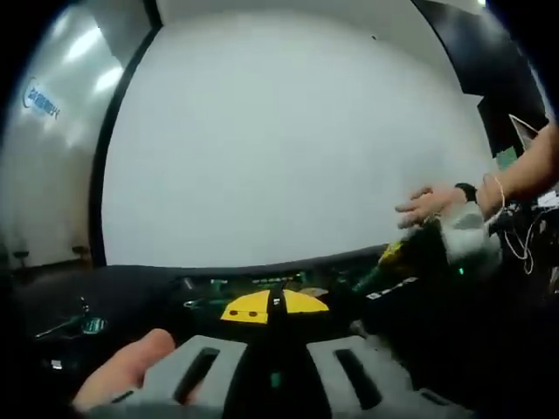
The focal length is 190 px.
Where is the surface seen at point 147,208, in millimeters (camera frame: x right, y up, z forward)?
(-491, 1, 536)

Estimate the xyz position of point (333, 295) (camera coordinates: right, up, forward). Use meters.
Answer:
(0.070, -0.121, 0.231)

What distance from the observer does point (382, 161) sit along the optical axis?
2.400 ft

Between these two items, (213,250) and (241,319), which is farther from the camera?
(213,250)

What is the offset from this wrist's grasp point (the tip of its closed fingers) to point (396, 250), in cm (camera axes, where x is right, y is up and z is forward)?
(17.7, -1.3, 11.6)

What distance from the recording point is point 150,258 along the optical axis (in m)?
0.524

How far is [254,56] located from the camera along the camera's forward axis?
667mm

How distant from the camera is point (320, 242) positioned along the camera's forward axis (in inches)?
25.43

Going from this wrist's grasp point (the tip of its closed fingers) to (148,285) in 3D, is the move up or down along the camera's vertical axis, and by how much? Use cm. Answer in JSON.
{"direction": "down", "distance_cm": 10.0}

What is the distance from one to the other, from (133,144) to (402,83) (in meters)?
1.589

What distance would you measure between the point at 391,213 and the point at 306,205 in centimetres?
40.8

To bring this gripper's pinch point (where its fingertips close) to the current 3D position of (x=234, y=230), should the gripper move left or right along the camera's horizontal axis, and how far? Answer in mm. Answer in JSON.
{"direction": "left", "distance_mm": 159}

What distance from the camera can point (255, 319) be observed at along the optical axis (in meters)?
0.073

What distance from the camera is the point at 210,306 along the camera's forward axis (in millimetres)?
201

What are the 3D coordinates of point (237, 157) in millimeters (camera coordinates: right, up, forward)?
(-161, 178, 614)

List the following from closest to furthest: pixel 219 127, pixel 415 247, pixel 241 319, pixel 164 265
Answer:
pixel 241 319, pixel 415 247, pixel 164 265, pixel 219 127

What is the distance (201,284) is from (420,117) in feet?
4.554

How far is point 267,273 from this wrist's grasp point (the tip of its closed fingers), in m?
0.260

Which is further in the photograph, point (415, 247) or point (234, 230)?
point (234, 230)

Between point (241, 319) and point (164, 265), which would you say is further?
point (164, 265)

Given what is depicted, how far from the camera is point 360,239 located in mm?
678

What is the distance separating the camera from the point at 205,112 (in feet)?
1.980

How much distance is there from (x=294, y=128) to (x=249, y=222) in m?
0.390

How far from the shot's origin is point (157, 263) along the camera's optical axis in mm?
528

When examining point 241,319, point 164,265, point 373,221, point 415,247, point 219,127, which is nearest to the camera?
point 241,319

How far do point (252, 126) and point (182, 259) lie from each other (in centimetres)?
54.3

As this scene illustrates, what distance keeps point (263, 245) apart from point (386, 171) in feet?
2.037
